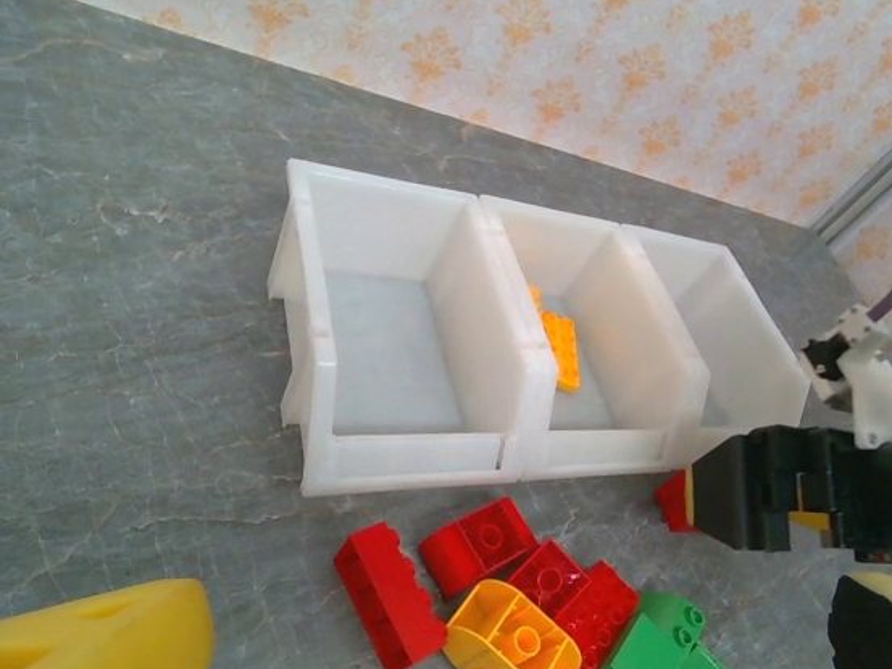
Tip to tip, the red lego at (407, 634) measures about 63 mm.
The distance separating the orange-yellow brick at (565, 336) and the red lego at (407, 634) is roughly 257 mm.
Looking at the red lego at (407, 634) and the orange-yellow brick at (565, 336), the camera sits closer to the red lego.
